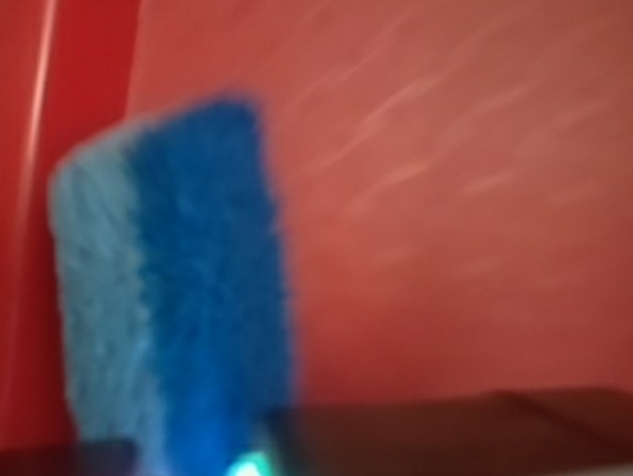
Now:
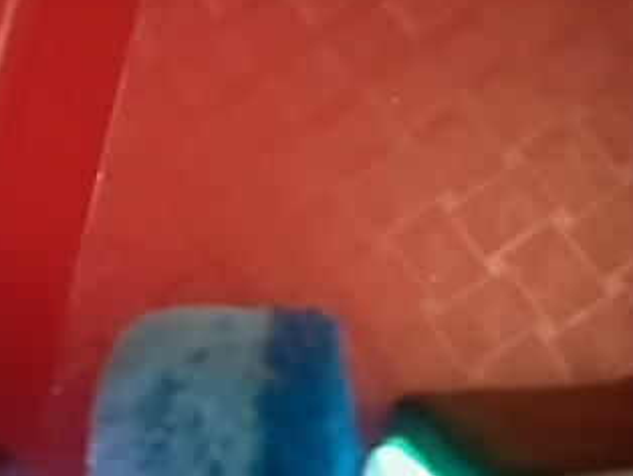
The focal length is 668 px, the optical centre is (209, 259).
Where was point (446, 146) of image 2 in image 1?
out of view
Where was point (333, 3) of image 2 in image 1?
out of view
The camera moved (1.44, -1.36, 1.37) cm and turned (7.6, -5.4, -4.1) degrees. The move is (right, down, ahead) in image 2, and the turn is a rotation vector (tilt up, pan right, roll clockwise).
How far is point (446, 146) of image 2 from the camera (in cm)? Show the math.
In image 1: out of view, so can't triangulate
Estimated depth ≈ 7.4 cm
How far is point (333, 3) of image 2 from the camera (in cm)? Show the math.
In image 1: out of view, so can't triangulate
Estimated depth ≈ 7.9 cm
